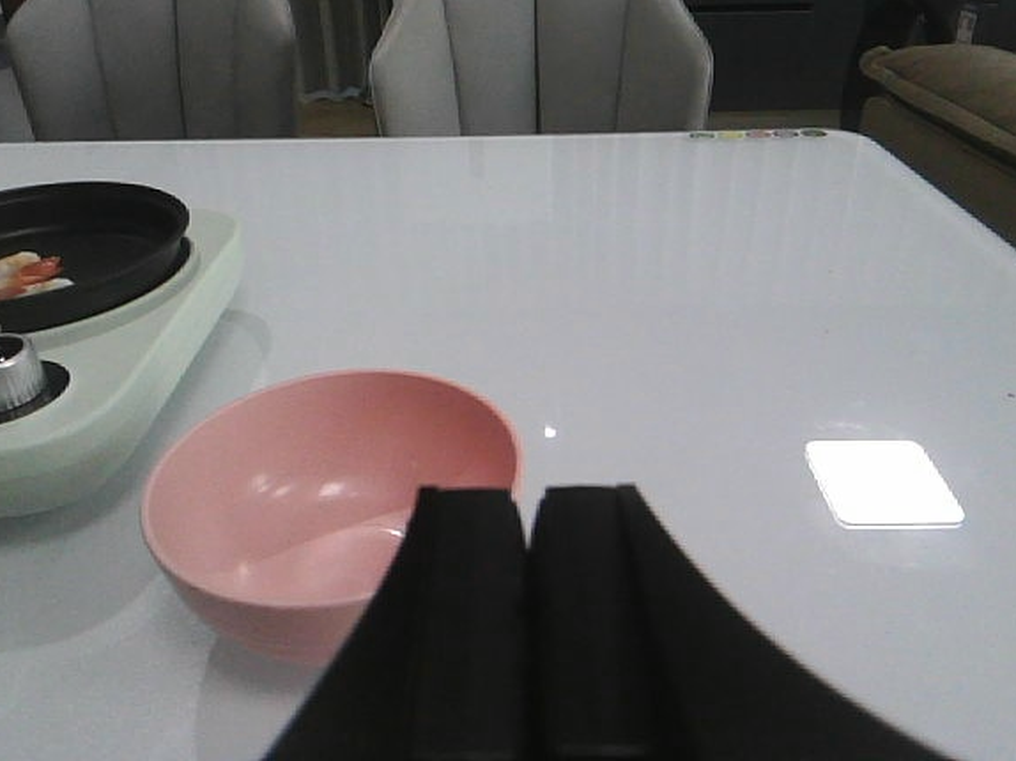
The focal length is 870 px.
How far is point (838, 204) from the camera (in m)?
0.718
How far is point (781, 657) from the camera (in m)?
0.076
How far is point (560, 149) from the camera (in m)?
0.860
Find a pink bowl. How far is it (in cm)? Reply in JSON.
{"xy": [278, 505], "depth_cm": 35.2}
